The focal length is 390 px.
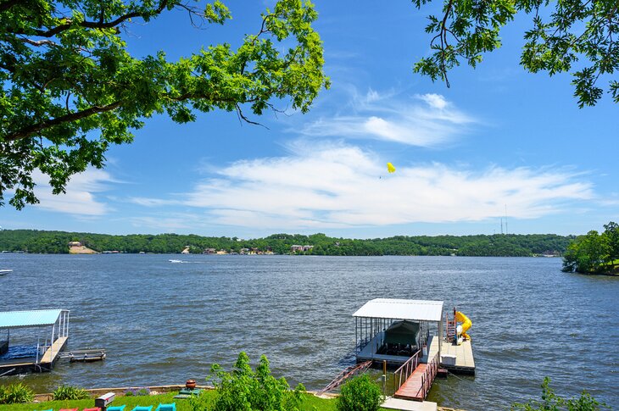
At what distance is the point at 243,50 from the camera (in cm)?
880

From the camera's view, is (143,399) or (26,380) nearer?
(143,399)

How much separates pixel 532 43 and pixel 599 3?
1.03 m

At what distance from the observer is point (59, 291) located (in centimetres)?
6034

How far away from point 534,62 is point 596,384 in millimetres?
25007

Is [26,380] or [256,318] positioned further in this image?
[256,318]

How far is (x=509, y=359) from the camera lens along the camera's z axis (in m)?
27.5

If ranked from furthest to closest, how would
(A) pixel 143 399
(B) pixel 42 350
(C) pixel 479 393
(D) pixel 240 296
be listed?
1. (D) pixel 240 296
2. (B) pixel 42 350
3. (C) pixel 479 393
4. (A) pixel 143 399

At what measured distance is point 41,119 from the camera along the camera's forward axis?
28.8 ft

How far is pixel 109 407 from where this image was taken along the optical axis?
48.0ft

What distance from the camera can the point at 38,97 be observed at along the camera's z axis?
27.9 feet

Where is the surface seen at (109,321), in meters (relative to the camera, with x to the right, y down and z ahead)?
(-20.01, 11.64, 39.28)

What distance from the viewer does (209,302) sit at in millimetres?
52125

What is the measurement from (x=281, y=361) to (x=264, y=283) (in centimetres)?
5195

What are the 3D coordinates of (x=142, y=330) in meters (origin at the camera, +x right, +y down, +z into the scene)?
(-15.10, 11.32, 35.34)

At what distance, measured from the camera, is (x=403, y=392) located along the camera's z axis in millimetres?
18031

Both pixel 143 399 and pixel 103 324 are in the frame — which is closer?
pixel 143 399

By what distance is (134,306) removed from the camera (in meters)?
48.2

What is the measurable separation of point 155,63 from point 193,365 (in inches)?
924

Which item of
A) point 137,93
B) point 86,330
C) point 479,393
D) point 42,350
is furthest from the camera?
point 86,330

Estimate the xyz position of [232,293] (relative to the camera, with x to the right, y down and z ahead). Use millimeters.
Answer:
(-11991, 13779, 61250)

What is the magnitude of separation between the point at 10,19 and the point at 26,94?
3.12 m

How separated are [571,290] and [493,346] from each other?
2005 inches
